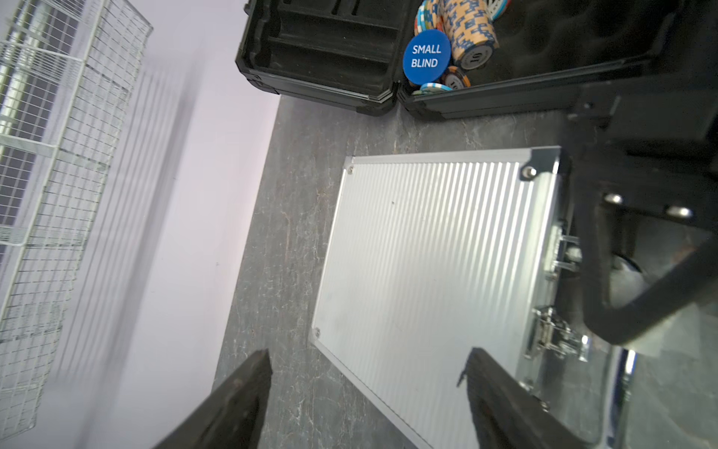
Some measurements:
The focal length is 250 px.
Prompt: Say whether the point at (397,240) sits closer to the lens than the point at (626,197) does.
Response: no

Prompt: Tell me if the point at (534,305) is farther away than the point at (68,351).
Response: no

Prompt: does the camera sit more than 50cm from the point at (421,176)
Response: no

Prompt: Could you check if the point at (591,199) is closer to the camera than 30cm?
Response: yes

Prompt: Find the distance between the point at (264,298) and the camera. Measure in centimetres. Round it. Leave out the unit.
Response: 50

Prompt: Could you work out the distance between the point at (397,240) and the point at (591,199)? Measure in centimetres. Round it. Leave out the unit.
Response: 15

